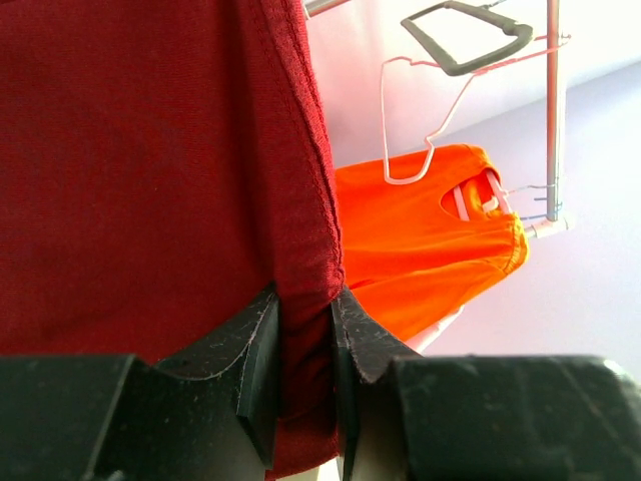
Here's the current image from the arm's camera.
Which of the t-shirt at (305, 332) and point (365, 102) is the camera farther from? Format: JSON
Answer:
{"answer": "point (365, 102)"}
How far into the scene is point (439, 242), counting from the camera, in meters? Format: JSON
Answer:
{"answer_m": 0.544}
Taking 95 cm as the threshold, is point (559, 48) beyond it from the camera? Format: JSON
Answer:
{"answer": false}
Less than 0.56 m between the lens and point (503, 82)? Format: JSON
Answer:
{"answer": false}
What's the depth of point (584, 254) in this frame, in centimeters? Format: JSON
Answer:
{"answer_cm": 75.0}
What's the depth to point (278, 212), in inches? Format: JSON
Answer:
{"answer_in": 4.5}
